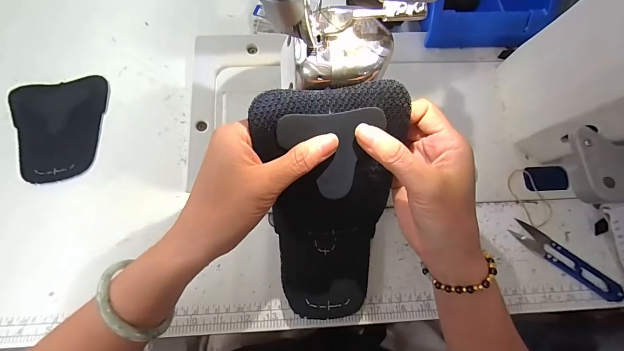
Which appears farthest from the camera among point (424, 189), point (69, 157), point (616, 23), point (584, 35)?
point (69, 157)

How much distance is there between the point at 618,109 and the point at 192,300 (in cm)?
42.5

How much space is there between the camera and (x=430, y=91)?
39.0 cm

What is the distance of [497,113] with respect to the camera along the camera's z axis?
1.317 ft

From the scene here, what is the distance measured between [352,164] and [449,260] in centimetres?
9.2

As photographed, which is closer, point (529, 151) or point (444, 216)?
point (444, 216)

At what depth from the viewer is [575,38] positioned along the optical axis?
29.9cm

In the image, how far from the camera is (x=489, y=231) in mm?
357

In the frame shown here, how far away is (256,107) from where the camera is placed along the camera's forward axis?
0.657 ft

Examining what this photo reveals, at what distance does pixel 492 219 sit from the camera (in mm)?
362

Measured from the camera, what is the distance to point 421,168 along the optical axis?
19.9 centimetres

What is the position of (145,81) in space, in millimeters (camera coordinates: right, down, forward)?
(-214, -121, 412)

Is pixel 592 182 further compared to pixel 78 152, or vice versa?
pixel 78 152

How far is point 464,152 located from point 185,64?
1.186ft

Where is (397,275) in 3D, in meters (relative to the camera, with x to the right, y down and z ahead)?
(0.090, 0.105, 0.340)

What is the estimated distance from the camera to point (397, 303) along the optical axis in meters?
0.329

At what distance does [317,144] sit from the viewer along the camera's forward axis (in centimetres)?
21.1

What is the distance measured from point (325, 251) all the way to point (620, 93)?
0.948 ft

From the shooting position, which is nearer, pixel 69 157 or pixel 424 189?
pixel 424 189

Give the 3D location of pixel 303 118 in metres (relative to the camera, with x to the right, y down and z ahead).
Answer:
(-0.005, -0.038, 0.211)

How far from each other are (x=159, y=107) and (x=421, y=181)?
335mm

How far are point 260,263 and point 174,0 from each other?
406 millimetres

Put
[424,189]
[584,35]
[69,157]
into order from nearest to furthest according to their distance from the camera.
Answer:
[424,189]
[584,35]
[69,157]
